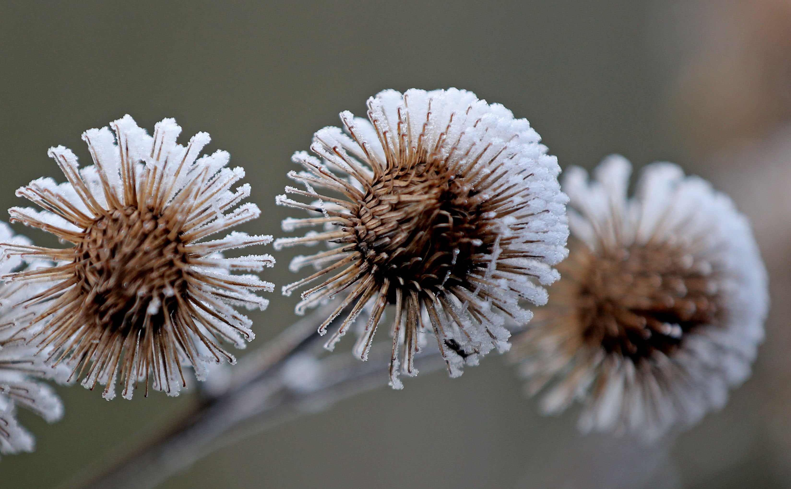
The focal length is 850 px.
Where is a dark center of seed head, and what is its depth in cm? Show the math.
Location: (645, 300)
Opposite edges: (579, 311), (715, 287)
Apparent size = √((715 - 579)² + (311 - 287)²) = 138 px
Actual size ≈ 1.4 cm
Depth = focal length · actual size / apparent size = 850 · 1.4 / 138 = 8.6 cm
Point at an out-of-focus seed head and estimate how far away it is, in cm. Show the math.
Location: (647, 304)
Opposite edges: (609, 430), (682, 173)
Apparent size = √((682 - 609)² + (430 - 173)²) = 267 px
Actual size ≈ 2.9 cm
Depth = focal length · actual size / apparent size = 850 · 2.9 / 267 = 9.2 cm
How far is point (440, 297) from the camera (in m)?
0.072
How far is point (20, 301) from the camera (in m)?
0.072
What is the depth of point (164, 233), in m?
0.069
